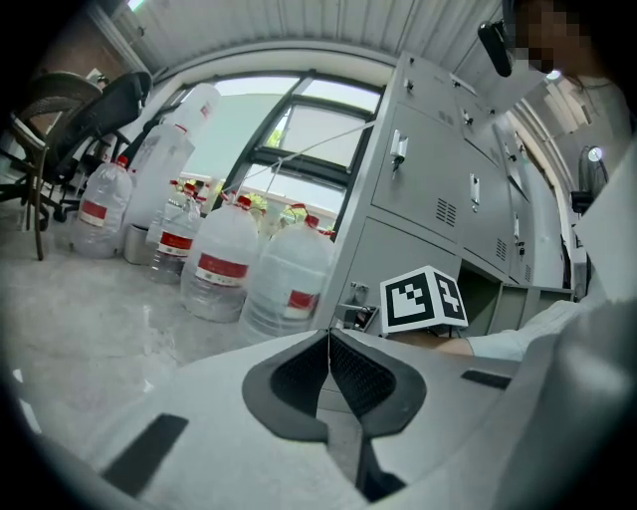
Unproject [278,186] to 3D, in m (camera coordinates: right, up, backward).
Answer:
(-0.359, 0.550, -1.121)

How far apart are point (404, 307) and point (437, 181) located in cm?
39.0

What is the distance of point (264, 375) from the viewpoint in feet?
0.168

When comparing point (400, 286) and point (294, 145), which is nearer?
point (400, 286)

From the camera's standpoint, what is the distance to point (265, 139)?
110.9cm

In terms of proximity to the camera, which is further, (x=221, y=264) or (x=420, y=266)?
(x=221, y=264)

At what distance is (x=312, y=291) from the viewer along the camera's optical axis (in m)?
0.465

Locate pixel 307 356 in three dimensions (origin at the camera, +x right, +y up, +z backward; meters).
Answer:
(-0.009, -0.058, -0.077)

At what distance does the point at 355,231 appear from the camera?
316mm

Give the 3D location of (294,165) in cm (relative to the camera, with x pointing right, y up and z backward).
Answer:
(-22.5, 69.8, -106.3)

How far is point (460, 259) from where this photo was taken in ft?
1.038

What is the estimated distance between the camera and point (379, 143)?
0.334 m

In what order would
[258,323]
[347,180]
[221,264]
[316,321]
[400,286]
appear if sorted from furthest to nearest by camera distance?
[347,180] > [221,264] > [258,323] > [316,321] > [400,286]

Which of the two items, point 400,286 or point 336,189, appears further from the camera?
point 336,189

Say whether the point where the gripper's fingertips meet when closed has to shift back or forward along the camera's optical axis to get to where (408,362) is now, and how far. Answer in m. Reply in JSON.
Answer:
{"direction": "back", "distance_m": 0.052}

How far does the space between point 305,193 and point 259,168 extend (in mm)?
482

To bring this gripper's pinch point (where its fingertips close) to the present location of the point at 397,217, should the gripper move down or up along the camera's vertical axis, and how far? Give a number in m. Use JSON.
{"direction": "up", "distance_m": 0.140}

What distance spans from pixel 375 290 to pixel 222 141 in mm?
1804

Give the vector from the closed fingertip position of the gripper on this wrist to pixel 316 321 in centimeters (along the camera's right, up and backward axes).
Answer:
(-2.3, -8.9, -19.9)

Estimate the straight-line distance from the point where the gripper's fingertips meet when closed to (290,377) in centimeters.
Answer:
5.4

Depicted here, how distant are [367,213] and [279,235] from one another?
1.025ft

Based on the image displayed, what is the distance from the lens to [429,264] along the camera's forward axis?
0.314 meters

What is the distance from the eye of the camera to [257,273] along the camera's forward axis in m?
0.482

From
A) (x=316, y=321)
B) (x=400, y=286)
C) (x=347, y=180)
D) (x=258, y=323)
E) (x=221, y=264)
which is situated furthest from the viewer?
(x=347, y=180)

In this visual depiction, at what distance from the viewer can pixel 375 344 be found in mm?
84

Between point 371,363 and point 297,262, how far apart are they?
0.410 metres

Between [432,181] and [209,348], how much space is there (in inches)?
31.25
